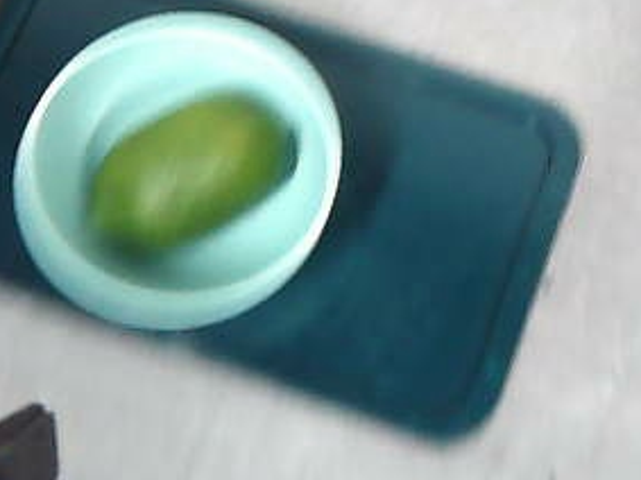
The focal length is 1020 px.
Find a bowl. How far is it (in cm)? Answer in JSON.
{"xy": [137, 73], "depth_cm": 41.0}
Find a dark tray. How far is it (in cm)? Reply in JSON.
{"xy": [399, 322], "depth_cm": 43.9}
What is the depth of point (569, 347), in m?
0.445
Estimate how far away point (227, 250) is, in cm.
40.5
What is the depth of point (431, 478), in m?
0.428
